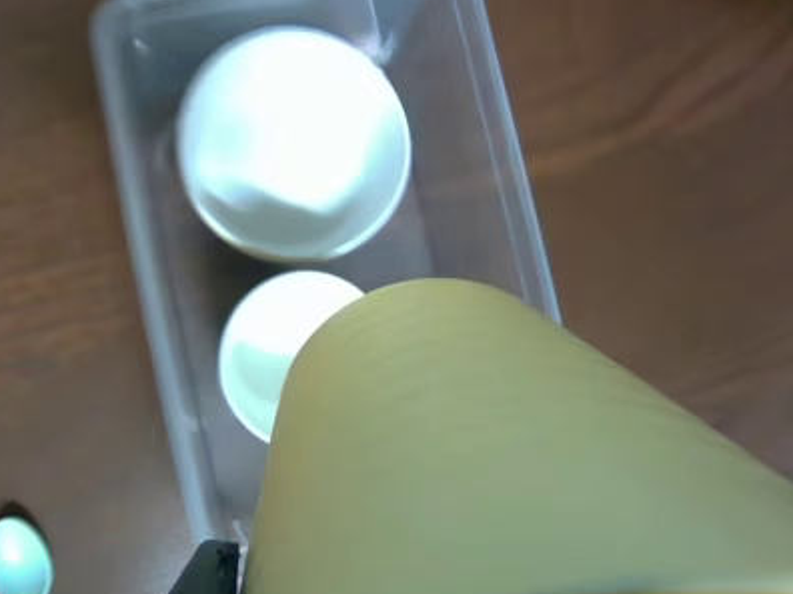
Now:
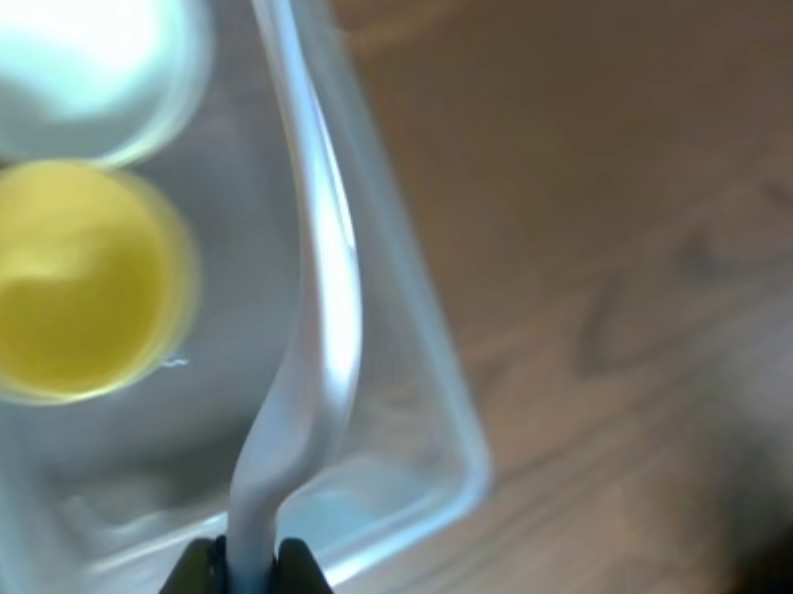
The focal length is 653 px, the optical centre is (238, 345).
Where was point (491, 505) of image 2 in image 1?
out of view
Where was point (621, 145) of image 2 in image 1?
[754, 291]
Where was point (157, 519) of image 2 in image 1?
hidden
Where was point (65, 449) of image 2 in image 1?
[222, 482]
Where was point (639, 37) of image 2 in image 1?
[789, 194]
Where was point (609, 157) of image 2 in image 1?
[741, 301]
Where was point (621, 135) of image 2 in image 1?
[756, 282]
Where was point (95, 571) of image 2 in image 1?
hidden
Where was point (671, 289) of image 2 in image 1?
[783, 431]
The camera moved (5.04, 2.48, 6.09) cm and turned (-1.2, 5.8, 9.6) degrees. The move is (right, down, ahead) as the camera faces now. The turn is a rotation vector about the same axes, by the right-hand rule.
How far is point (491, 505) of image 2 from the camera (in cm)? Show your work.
Match in image 1: out of view, so can't triangulate
Depth ~ 35.9 cm
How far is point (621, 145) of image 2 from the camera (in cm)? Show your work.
Match in image 1: (754, 291)
Lens distortion: too large to triangulate
Depth ~ 38.8 cm
